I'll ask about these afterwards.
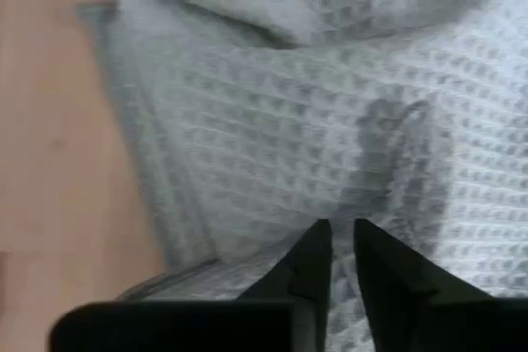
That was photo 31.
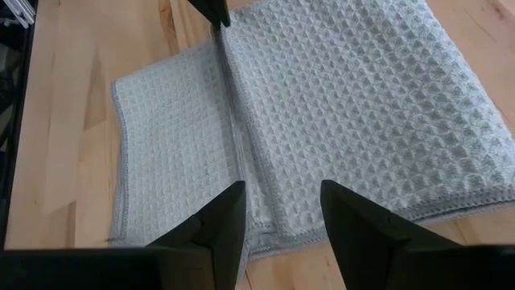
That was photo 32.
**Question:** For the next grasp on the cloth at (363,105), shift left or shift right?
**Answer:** right

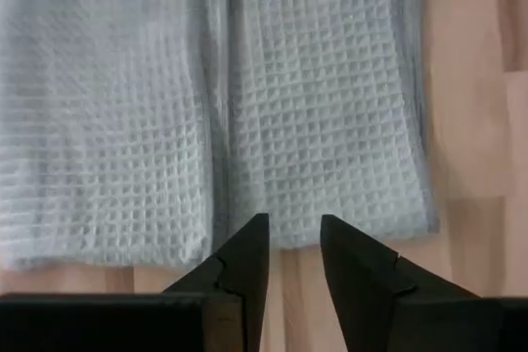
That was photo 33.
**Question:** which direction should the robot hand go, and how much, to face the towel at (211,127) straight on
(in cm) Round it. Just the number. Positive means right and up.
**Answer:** -4, +2

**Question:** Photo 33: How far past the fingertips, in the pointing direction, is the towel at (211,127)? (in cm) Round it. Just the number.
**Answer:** 8

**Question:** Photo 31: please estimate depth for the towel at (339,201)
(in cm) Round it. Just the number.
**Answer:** 12

